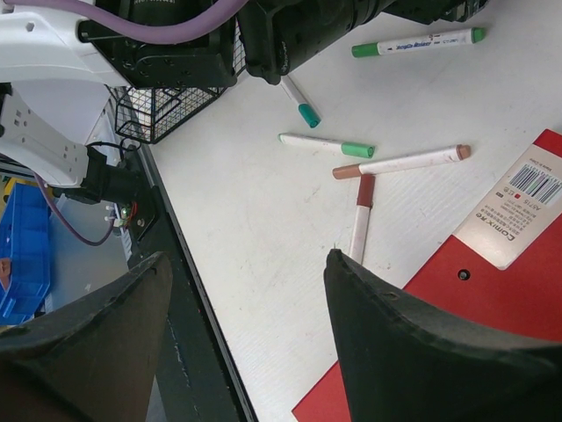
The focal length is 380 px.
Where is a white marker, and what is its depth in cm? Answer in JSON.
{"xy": [471, 35], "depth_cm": 31.0}
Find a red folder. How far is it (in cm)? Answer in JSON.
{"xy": [546, 294], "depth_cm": 23.9}
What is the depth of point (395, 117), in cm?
35.4
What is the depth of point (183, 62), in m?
0.219
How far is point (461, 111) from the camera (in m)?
0.313
